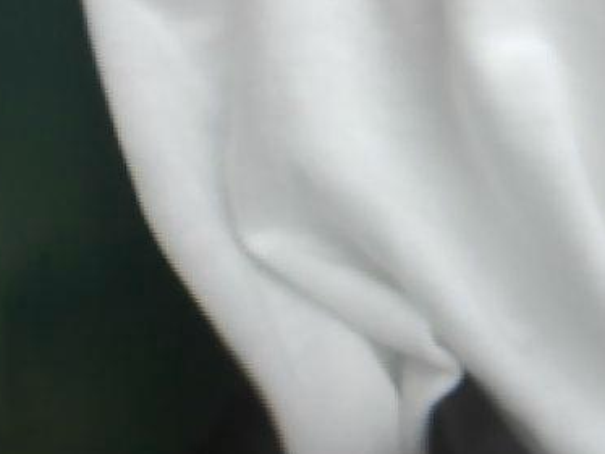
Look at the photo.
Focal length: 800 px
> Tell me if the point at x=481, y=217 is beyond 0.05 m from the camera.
Yes
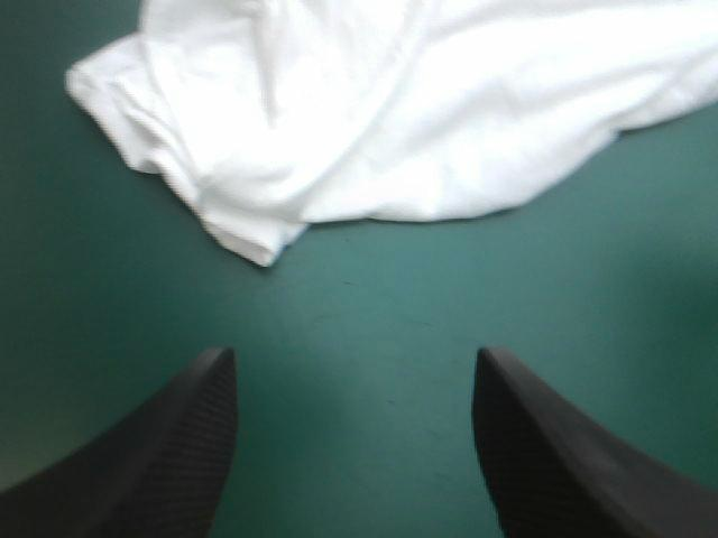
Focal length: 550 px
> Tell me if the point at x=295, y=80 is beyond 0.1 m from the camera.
Yes
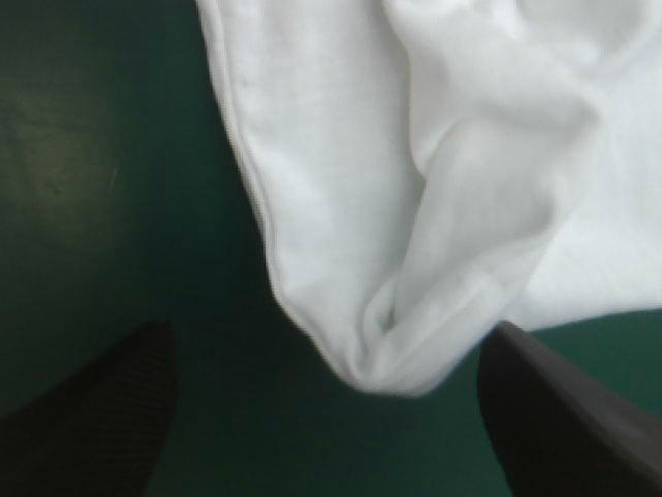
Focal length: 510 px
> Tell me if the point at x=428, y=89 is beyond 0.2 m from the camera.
No
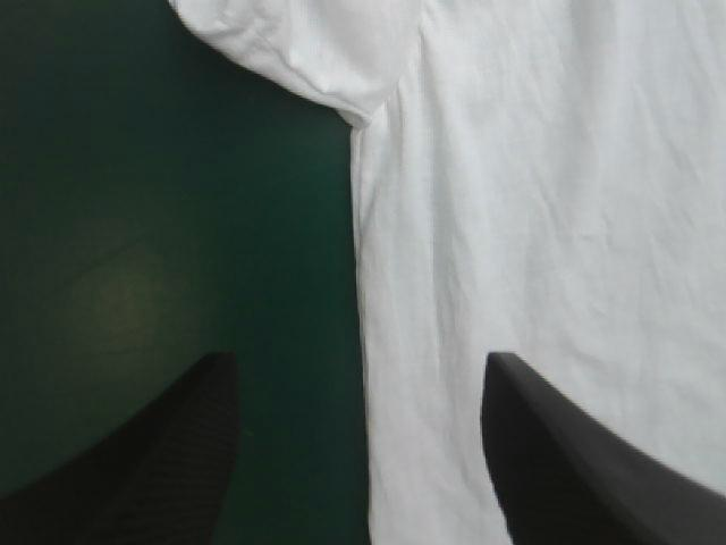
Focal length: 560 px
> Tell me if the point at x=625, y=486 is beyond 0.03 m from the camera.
Yes
